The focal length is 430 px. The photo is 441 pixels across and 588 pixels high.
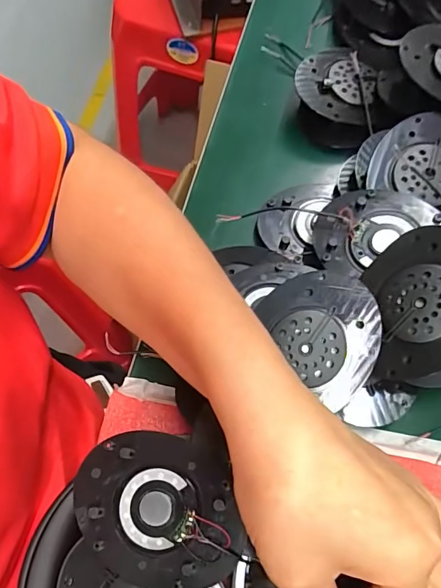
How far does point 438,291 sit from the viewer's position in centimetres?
23.6

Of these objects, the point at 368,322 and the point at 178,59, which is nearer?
the point at 368,322

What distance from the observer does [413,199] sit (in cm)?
28.9

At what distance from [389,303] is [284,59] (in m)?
0.235

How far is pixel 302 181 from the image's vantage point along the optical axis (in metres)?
0.331

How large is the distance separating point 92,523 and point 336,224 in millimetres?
224

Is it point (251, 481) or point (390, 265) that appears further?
point (390, 265)

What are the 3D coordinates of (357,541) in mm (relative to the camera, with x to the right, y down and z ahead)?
(49, 88, 138)

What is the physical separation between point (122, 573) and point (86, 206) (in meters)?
0.188

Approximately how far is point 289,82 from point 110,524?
0.345 m

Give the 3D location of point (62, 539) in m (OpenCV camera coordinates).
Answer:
(-0.078, 0.121, 0.187)

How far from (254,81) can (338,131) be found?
87 mm

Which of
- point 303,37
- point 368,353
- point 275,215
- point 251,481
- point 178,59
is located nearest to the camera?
point 251,481

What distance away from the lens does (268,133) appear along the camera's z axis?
0.365 meters

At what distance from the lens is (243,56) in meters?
0.382

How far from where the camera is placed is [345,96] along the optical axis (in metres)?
0.339

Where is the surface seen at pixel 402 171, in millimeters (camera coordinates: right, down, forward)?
(113, -70, 295)

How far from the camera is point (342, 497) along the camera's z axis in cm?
14.3

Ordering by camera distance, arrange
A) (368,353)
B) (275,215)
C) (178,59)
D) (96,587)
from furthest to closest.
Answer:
(178,59), (275,215), (368,353), (96,587)

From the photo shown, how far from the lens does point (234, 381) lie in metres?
0.165

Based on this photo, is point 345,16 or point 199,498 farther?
point 345,16

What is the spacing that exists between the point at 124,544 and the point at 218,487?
5.3 centimetres

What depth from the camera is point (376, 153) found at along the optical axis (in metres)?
0.308
